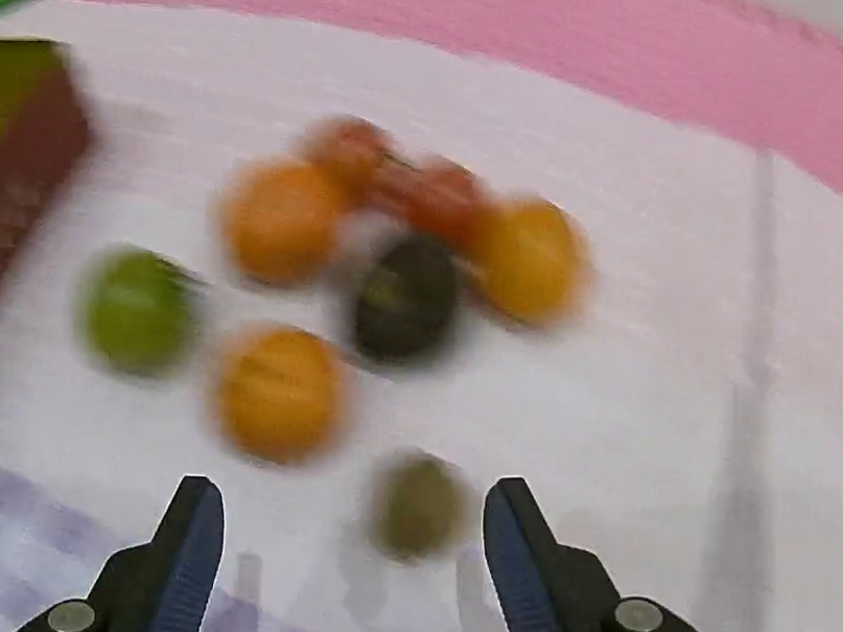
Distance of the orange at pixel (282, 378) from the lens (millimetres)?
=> around 166 millimetres
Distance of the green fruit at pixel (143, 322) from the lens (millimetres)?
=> around 180 millimetres
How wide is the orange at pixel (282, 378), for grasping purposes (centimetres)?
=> around 3.4 centimetres
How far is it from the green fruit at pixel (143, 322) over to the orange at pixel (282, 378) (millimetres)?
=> around 47 millimetres
